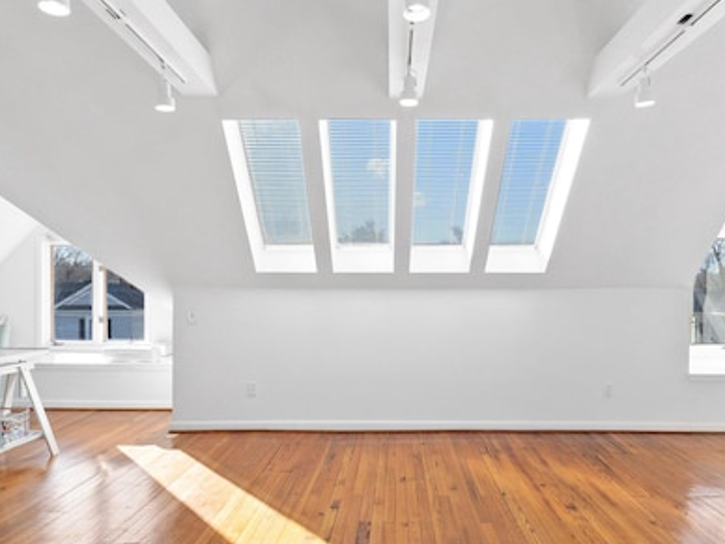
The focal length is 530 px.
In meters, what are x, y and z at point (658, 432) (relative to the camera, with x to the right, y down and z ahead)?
(2.70, 1.46, 4.57)

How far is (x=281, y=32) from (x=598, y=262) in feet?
10.1

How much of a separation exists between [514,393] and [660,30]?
3.34 metres

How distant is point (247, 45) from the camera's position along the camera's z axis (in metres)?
3.05

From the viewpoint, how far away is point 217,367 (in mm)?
4990

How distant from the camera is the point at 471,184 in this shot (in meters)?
4.13

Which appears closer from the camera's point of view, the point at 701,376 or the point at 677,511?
the point at 677,511

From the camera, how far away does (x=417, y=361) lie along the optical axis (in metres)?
4.84

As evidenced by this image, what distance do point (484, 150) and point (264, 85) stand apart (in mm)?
1563

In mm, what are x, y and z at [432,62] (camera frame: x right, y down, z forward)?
(416, -1207, 3001)

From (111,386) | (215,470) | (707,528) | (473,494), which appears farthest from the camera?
(111,386)

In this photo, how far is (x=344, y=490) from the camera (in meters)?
3.47

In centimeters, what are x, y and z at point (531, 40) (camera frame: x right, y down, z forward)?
(95, -129, 284)

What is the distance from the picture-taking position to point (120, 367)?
572 centimetres

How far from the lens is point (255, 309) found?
16.2ft

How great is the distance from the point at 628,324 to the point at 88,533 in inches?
168

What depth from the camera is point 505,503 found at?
318 centimetres

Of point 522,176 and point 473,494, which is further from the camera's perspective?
point 522,176

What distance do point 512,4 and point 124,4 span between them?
1.81 m

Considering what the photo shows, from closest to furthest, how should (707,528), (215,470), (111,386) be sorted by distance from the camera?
(707,528) → (215,470) → (111,386)

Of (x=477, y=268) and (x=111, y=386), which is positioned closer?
(x=477, y=268)

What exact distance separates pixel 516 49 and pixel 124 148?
104 inches

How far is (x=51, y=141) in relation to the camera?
3788 mm
